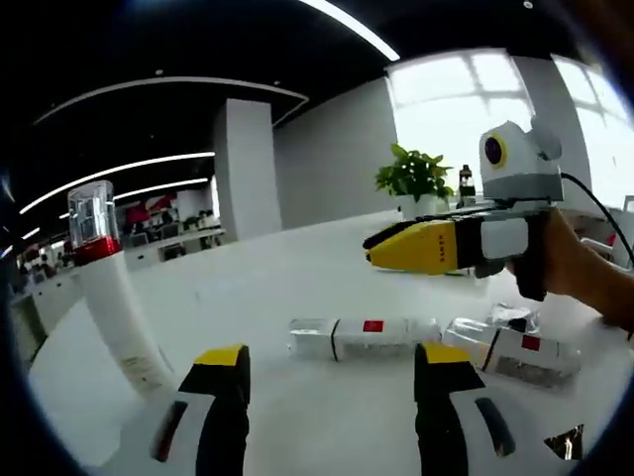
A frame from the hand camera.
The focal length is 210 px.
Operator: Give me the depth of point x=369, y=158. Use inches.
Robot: 96.7 inches
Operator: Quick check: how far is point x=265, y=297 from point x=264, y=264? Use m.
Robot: 0.192 meters
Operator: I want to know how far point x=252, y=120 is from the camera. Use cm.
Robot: 238.1 centimeters
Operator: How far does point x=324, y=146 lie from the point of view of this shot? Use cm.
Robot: 290.5 centimeters
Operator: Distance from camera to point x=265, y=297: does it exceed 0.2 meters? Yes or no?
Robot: yes
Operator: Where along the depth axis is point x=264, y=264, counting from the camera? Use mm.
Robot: 473 millimeters
